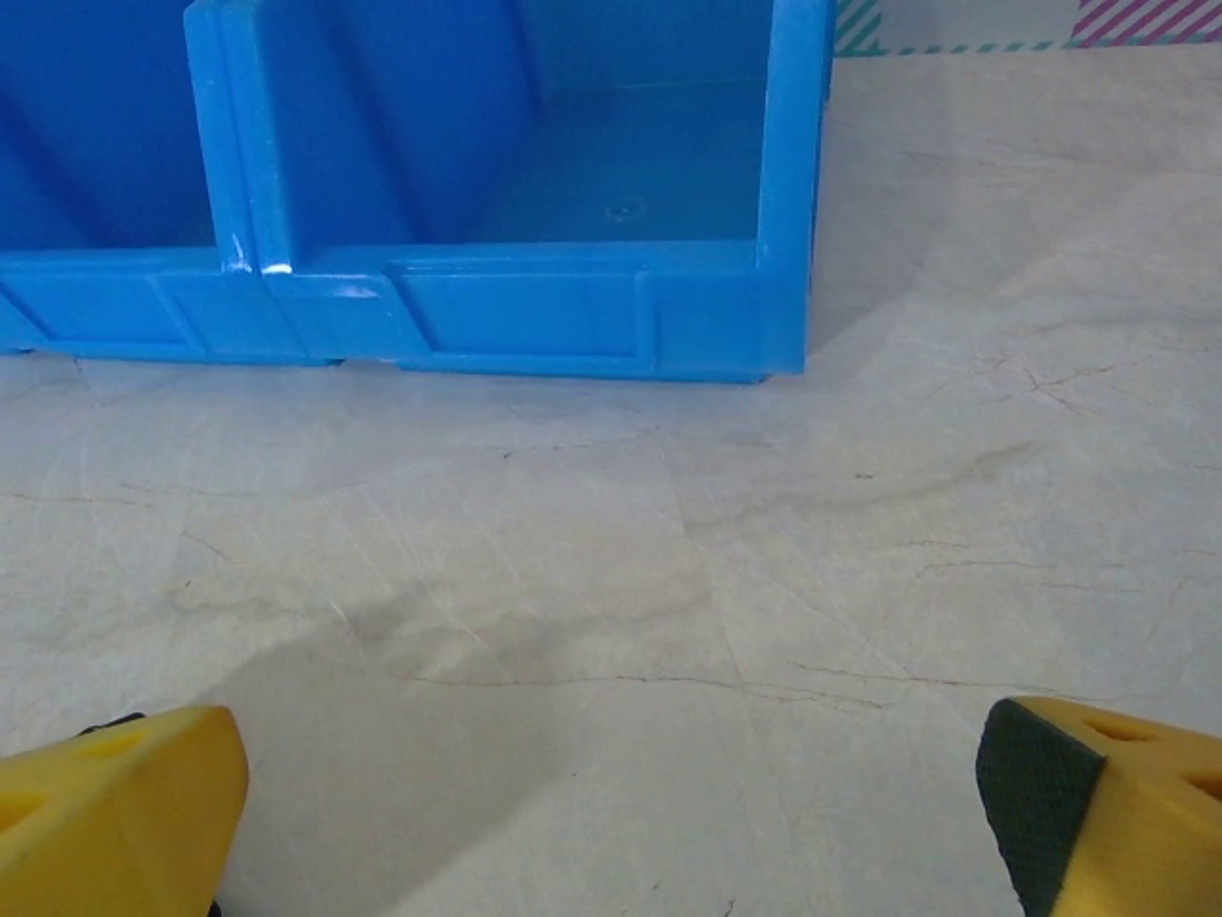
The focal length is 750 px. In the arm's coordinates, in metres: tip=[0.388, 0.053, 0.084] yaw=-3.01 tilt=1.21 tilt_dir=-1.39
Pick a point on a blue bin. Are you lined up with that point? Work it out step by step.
Blue bin: at (472, 186)
Spot straight below the gripper: (665, 891)
Offset right in the image ≈ -0.060 m
Offset up in the image ≈ 0.250 m
Image right, in the arm's axes = (cos(yaw), sin(yaw)) = (cos(-3.01), sin(-3.01)) = (-0.991, -0.131)
Image up, in the arm's axes = (-sin(yaw), cos(yaw)) = (0.131, -0.991)
Move = offset right × image right + offset up × image up = -0.060 × (-0.991, -0.131) + 0.250 × (0.131, -0.991) = (0.092, -0.240) m
New position = tip + move = (0.388, 0.053) + (0.092, -0.240) = (0.480, -0.187) m
Distance to move = √(0.092² + (-0.240)²) = 0.257 m
Lined up (within 0.02 m)? 0.257 ≥ 0.02, so no
